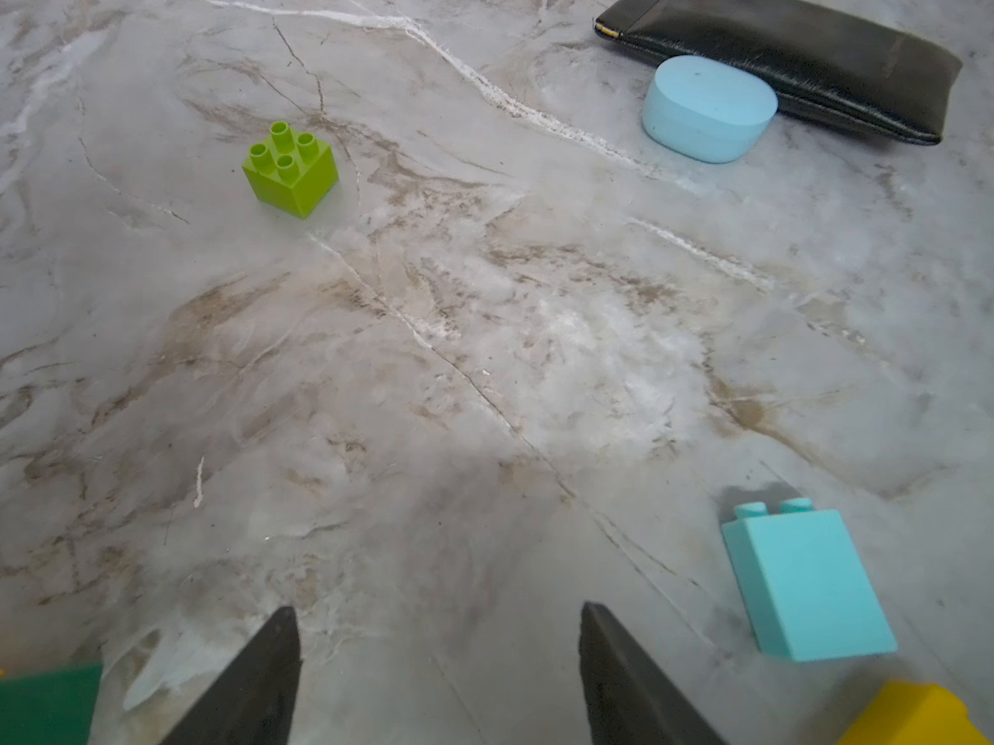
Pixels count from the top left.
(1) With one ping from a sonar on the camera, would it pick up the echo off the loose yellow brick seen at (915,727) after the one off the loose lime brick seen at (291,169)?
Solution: no
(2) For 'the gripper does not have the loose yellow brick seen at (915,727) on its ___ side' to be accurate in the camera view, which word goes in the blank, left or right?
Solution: left
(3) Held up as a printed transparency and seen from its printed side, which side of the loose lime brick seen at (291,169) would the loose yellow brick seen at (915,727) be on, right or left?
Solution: right
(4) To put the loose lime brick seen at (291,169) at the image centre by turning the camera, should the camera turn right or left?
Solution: left
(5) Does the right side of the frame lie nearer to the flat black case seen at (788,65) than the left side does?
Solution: yes
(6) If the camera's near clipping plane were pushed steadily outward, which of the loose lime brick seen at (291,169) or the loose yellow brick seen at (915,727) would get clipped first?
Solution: the loose yellow brick
